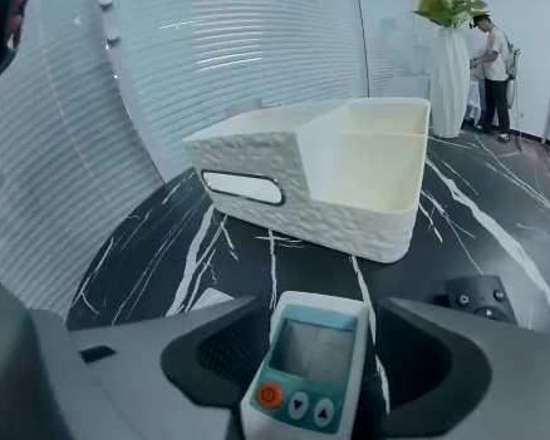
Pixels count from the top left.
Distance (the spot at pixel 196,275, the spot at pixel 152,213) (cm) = 22.9
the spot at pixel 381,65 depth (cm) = 86.9
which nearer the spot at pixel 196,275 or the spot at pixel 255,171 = spot at pixel 255,171
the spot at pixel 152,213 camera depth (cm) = 34.7
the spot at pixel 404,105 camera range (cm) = 12.0
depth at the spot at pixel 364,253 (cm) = 13.5
